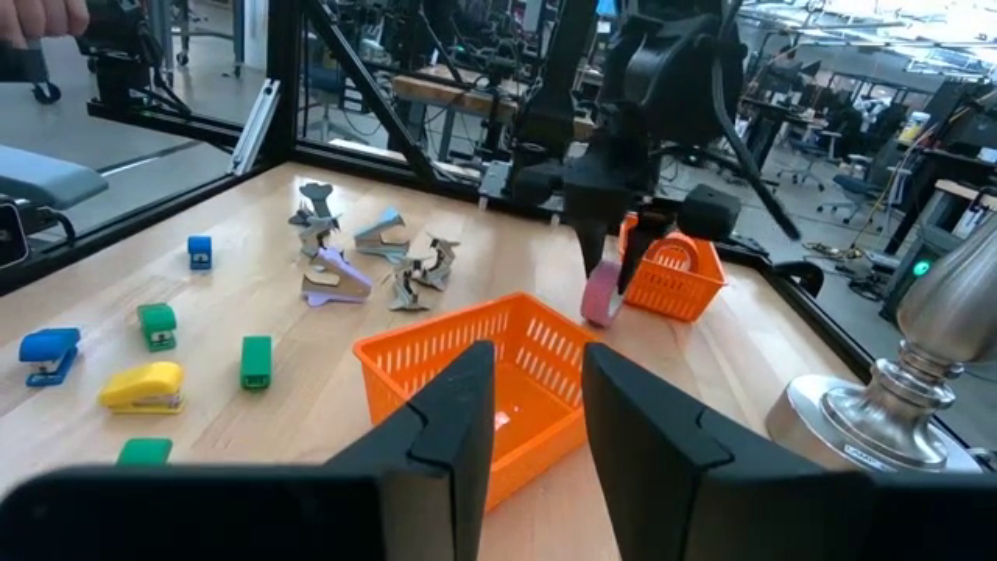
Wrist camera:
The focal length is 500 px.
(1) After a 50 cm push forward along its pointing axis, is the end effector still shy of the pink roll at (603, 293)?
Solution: No.
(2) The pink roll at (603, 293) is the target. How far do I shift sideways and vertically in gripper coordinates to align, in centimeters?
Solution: 8.6 cm to the right, then 11.5 cm down.
